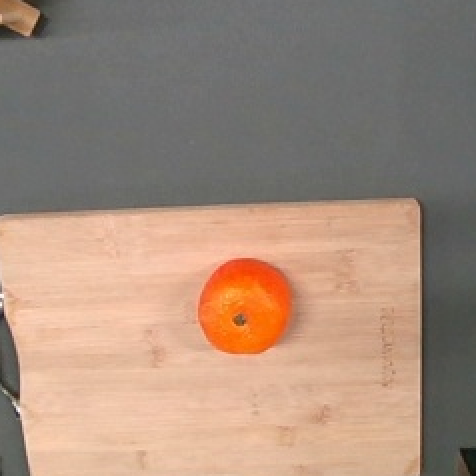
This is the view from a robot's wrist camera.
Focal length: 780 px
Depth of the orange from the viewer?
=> 55.4cm
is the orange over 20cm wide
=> no
